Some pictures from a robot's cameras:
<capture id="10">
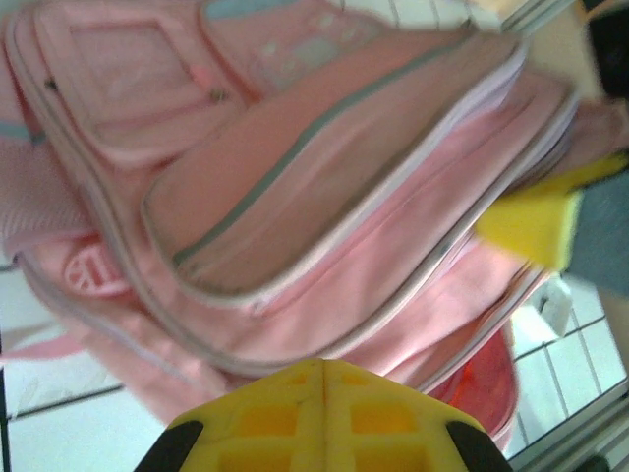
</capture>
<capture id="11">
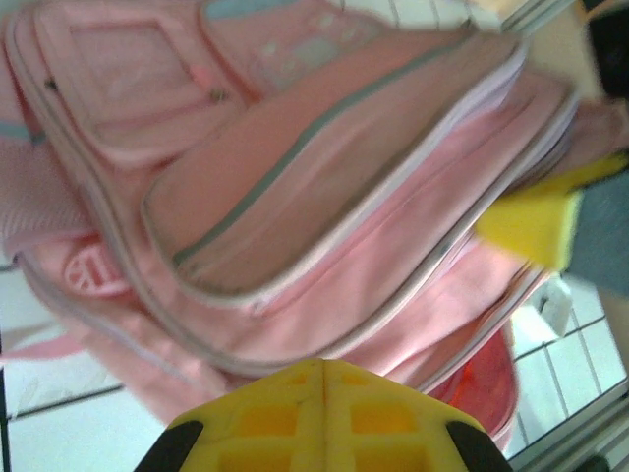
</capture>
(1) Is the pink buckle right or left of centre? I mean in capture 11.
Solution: left
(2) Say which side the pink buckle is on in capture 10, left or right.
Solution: left
